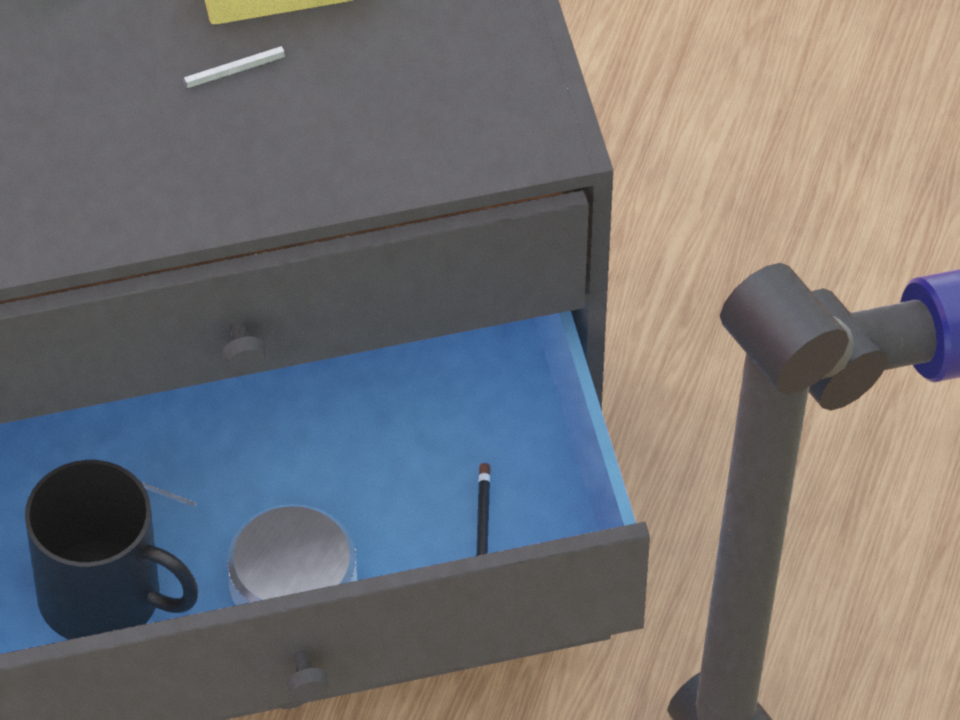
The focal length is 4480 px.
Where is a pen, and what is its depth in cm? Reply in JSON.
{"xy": [483, 509], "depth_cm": 300.8}
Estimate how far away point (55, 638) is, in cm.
295.9
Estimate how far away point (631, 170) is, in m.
3.526
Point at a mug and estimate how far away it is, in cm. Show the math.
Location: (98, 551)
Opposite edges: (89, 460), (124, 627)
Size in the image = √((124 − 89)² + (627 − 460)²) = 171 px
Physical size ≈ 11.4 cm
Depth = focal length × physical size ÷ size in the image = 4480 × 11.4 ÷ 171 = 298.7 cm
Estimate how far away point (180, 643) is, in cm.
283.9
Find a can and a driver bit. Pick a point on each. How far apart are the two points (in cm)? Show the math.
Can: at (289, 554), depth ≈ 295.5 cm
Driver bit: at (234, 67), depth ≈ 288.5 cm
Difference in the image plane ≈ 31.8 cm
Depth difference = 295.5 − 288.5 = 7.0 cm
Distance = √(difference in the image plane² + depth difference²) = √(31.8² + 7.0²) = 32.6 cm
